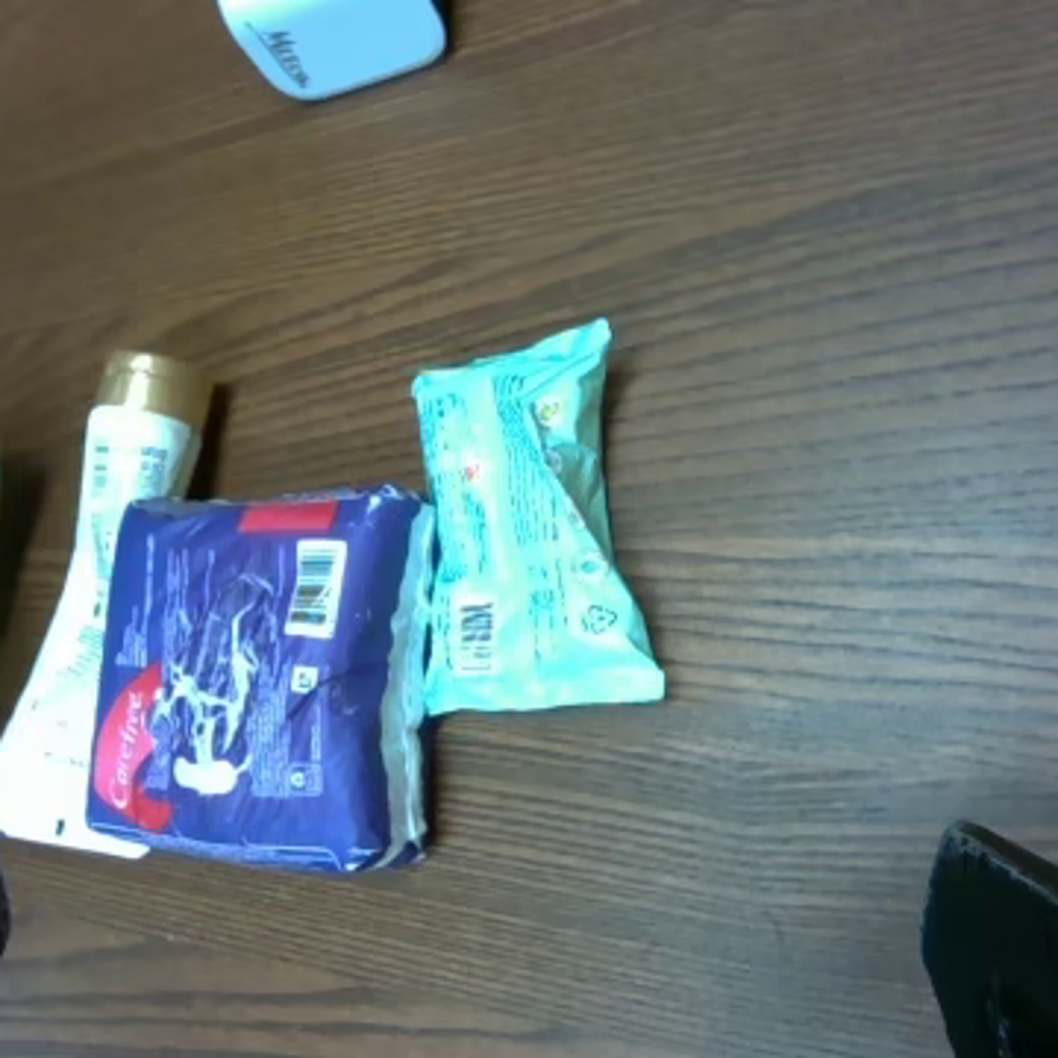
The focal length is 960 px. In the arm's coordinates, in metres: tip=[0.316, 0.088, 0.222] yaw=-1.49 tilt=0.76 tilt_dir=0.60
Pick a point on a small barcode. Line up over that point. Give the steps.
Small barcode: at (321, 553)
Going straight down, the gripper lands at: (772, 777)
Error right in the image ≈ -0.135 m
Error up in the image ≈ 0.072 m
Image right, in the arm's axes = (cos(yaw), sin(yaw)) = (cos(-1.49), sin(-1.49)) = (0.081, -0.997)
Image up, in the arm's axes = (-sin(yaw), cos(yaw)) = (0.997, 0.081)
Move = error right × image right + error up × image up = -0.135 × (0.081, -0.997) + 0.072 × (0.997, 0.081) = (0.061, 0.140) m
Target = tip + move = (0.316, 0.088) + (0.061, 0.140) = (0.377, 0.228) m
Distance to move = √(0.061² + 0.140²) = 0.153 m
Lined up before the move (within 0.02 m)? 0.153 ≥ 0.02, so no
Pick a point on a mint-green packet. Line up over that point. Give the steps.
Mint-green packet: at (542, 642)
Going straight down, the gripper lands at: (772, 777)
Error right in the image ≈ -0.069 m
Error up in the image ≈ 0.043 m
Image right, in the arm's axes = (cos(yaw), sin(yaw)) = (cos(-1.49), sin(-1.49)) = (0.081, -0.997)
Image up, in the arm's axes = (-sin(yaw), cos(yaw)) = (0.997, 0.081)
Move = error right × image right + error up × image up = -0.069 × (0.081, -0.997) + 0.043 × (0.997, 0.081) = (0.037, 0.072) m
Target = tip + move = (0.316, 0.088) + (0.037, 0.072) = (0.353, 0.160) m
Distance to move = √(0.037² + 0.072²) = 0.081 m
Lined up before the move (within 0.02 m)? 0.081 ≥ 0.02, so no
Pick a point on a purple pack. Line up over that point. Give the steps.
Purple pack: at (254, 768)
Going straight down, the gripper lands at: (772, 777)
Error right in the image ≈ -0.157 m
Error up in the image ≈ 0.002 m
Image right, in the arm's axes = (cos(yaw), sin(yaw)) = (cos(-1.49), sin(-1.49)) = (0.081, -0.997)
Image up, in the arm's axes = (-sin(yaw), cos(yaw)) = (0.997, 0.081)
Move = error right × image right + error up × image up = -0.157 × (0.081, -0.997) + 0.002 × (0.997, 0.081) = (-0.011, 0.157) m
Target = tip + move = (0.316, 0.088) + (-0.011, 0.157) = (0.305, 0.245) m
Distance to move = √((-0.011)² + 0.157²) = 0.157 m
Lined up before the move (within 0.02 m)? 0.157 ≥ 0.02, so no
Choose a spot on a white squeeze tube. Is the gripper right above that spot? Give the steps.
White squeeze tube: at (157, 395)
Going straight down, the gripper lands at: (772, 777)
Error right in the image ≈ -0.235 m
Error up in the image ≈ 0.150 m
Image right, in the arm's axes = (cos(yaw), sin(yaw)) = (cos(-1.49), sin(-1.49)) = (0.081, -0.997)
Image up, in the arm's axes = (-sin(yaw), cos(yaw)) = (0.997, 0.081)
Move = error right × image right + error up × image up = -0.235 × (0.081, -0.997) + 0.150 × (0.997, 0.081) = (0.131, 0.246) m
Target = tip + move = (0.316, 0.088) + (0.131, 0.246) = (0.447, 0.334) m
Distance to move = √(0.131² + 0.246²) = 0.279 m
Lined up (within 0.02 m)? 0.279 ≥ 0.02, so no
